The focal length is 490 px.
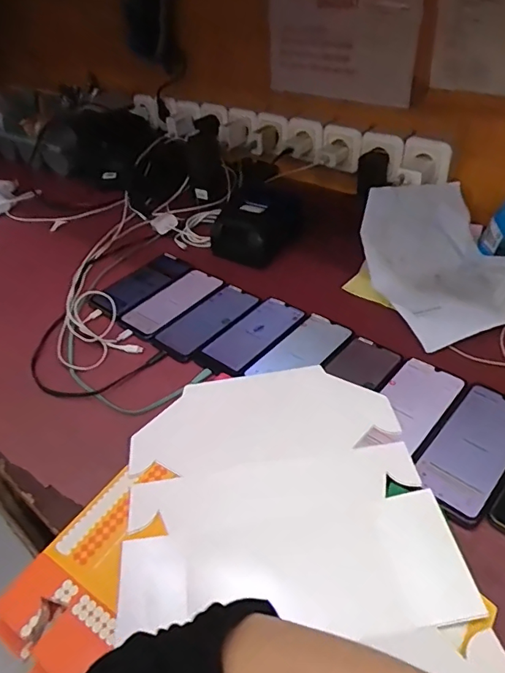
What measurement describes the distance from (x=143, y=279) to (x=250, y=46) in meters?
0.642

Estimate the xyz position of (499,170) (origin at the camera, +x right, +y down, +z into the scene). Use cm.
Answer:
(38.9, -26.3, 76.8)

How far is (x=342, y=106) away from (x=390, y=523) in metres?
0.712

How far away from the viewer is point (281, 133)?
961mm

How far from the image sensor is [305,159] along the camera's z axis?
918 mm

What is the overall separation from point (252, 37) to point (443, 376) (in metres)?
0.885

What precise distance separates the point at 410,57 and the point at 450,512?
2.231ft

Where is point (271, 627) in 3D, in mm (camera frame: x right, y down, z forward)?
(11, 169, 283)

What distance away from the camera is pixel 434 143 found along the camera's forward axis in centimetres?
78.5

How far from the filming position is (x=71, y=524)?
1.496ft

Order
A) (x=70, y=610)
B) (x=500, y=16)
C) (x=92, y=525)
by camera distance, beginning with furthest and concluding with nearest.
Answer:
(x=500, y=16) > (x=92, y=525) > (x=70, y=610)

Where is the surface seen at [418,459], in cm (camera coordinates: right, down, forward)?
(17.3, 12.8, 50.5)

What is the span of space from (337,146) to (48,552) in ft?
2.542

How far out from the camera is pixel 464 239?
0.763 m

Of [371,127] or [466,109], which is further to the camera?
[371,127]

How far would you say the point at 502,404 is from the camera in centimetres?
54.8

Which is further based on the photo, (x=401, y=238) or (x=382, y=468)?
(x=401, y=238)

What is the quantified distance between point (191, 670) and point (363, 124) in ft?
2.735

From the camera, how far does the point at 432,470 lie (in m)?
0.492

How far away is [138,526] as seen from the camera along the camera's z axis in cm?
45.4

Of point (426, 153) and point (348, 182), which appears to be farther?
point (348, 182)

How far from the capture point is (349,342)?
651mm

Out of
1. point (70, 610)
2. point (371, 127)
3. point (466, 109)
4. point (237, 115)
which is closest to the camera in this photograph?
point (70, 610)
